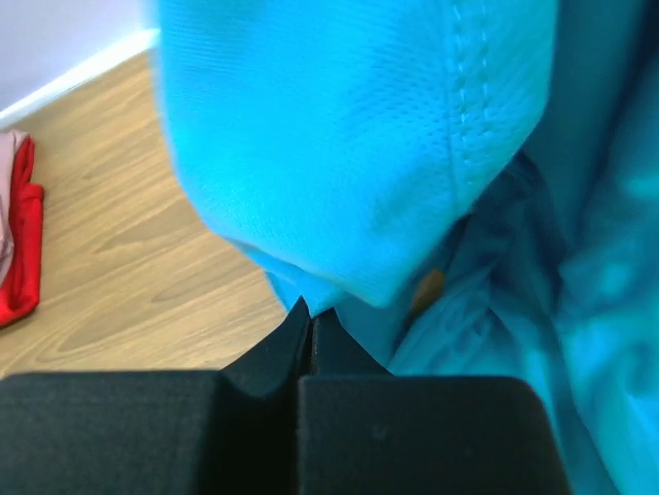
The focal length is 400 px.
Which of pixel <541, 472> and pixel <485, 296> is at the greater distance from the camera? Pixel <485, 296>.
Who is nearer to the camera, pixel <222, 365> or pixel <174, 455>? Pixel <174, 455>.
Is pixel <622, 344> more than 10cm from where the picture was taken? Yep.
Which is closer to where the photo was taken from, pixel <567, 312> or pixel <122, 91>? Pixel <567, 312>.
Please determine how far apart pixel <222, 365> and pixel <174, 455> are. 27.9cm.
